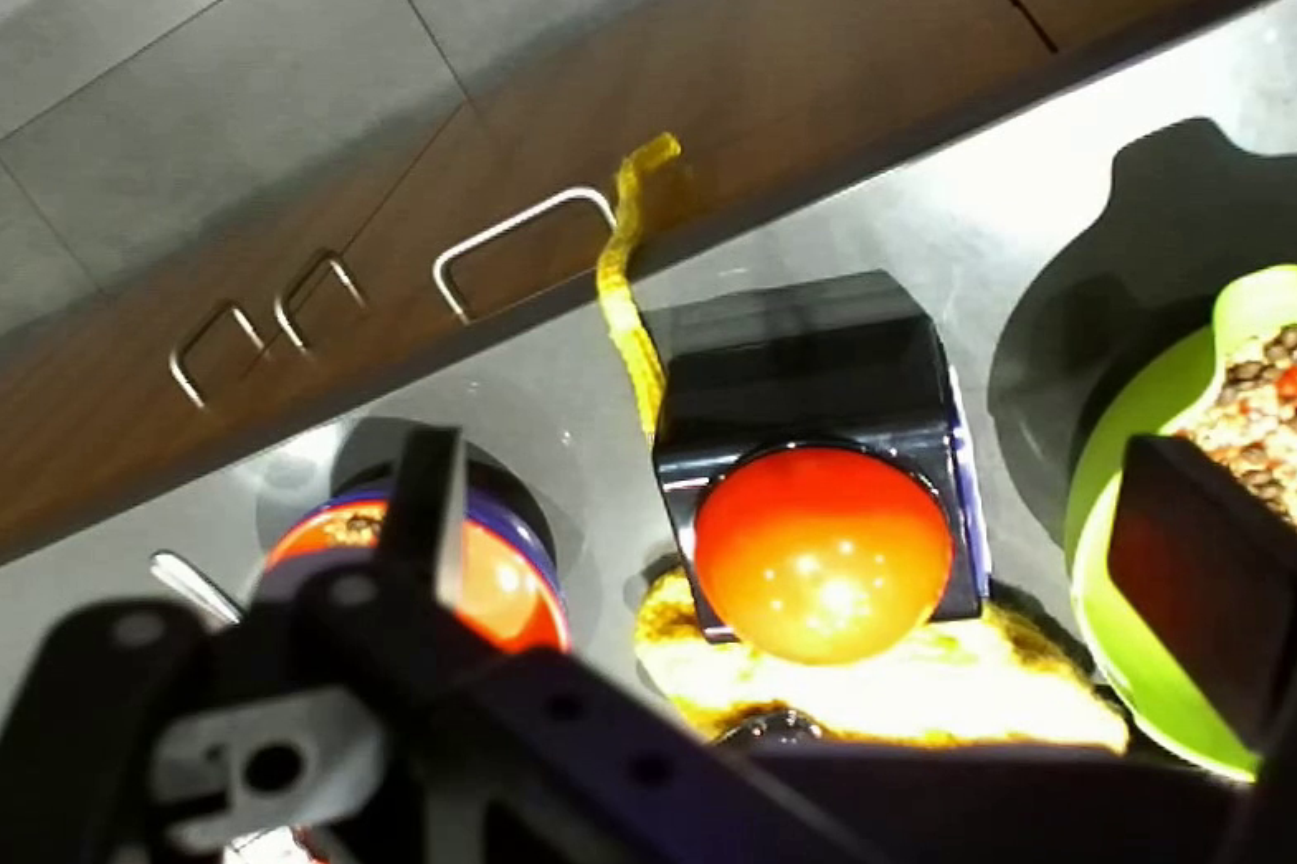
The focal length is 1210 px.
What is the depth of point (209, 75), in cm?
151.3
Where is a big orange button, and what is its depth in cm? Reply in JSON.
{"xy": [825, 554], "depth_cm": 40.7}
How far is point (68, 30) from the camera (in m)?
1.52
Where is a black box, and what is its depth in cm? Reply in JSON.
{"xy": [792, 367], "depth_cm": 47.3}
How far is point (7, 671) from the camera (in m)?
0.68
